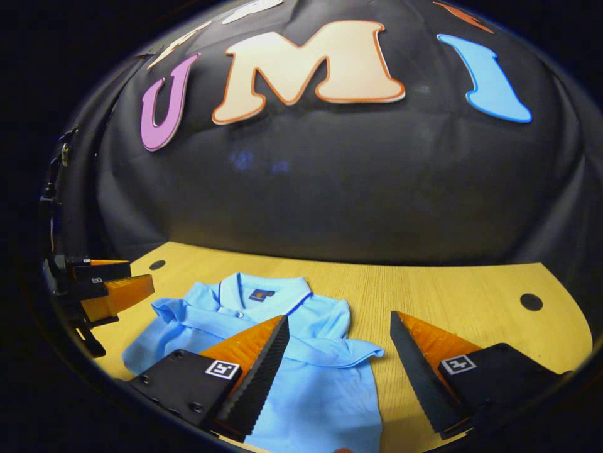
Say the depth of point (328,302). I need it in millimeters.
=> That's 295 mm.
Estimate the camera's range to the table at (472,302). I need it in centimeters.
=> About 20.5 cm.
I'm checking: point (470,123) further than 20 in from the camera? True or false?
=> False
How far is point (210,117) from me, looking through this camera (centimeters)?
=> Looks like 33.2 cm.
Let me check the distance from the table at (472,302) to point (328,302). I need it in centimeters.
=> Best guess: 23.5 cm.
